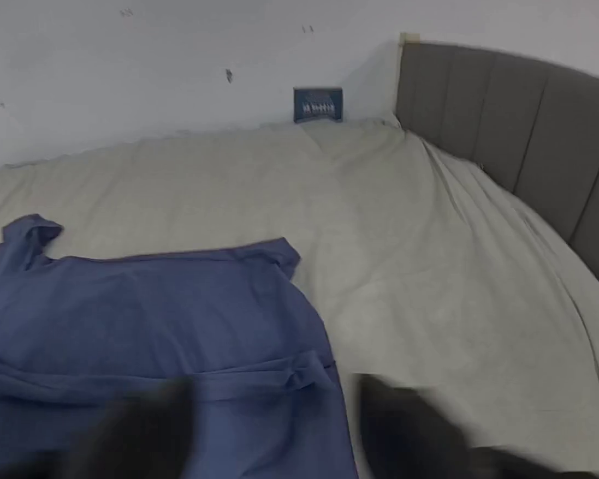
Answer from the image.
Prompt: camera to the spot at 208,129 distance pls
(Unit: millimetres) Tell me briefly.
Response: The camera sees the spot at 208,129 at a depth of 1032 mm.

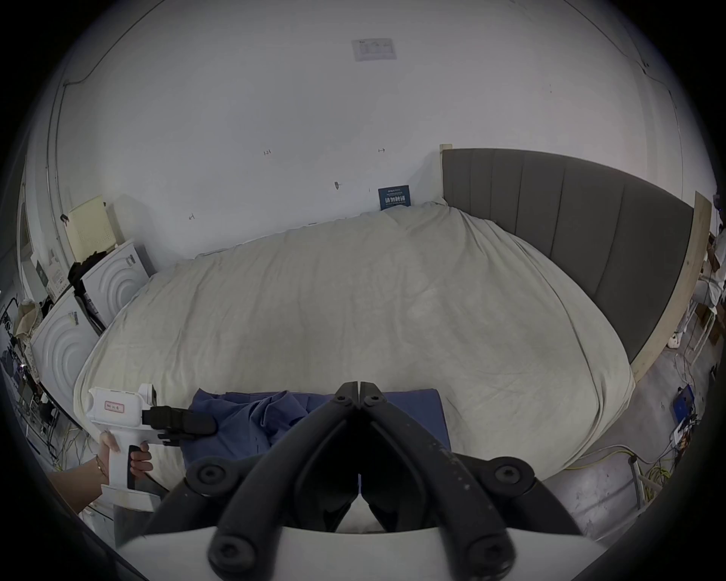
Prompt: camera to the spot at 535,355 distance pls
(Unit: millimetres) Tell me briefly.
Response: The camera sees the spot at 535,355 at a depth of 272 mm.

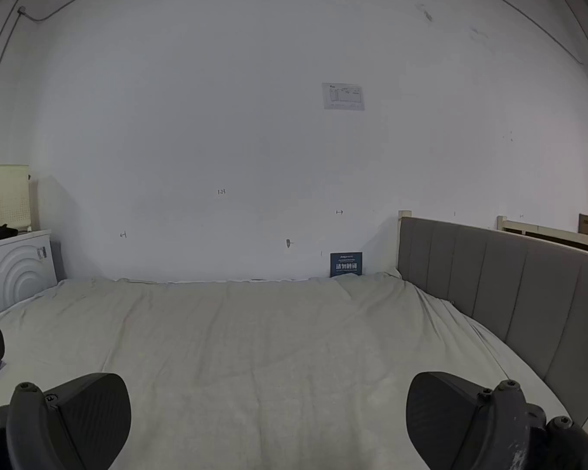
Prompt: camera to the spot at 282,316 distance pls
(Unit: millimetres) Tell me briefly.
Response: The camera sees the spot at 282,316 at a depth of 783 mm.

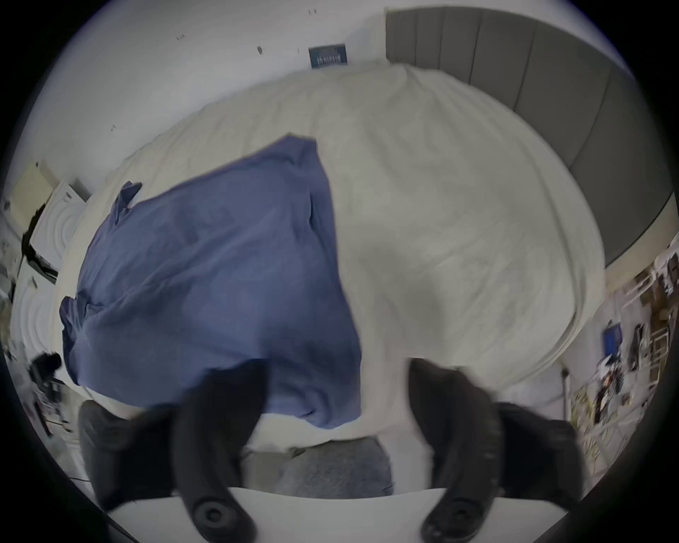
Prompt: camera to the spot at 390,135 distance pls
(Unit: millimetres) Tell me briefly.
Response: The camera sees the spot at 390,135 at a depth of 235 mm.

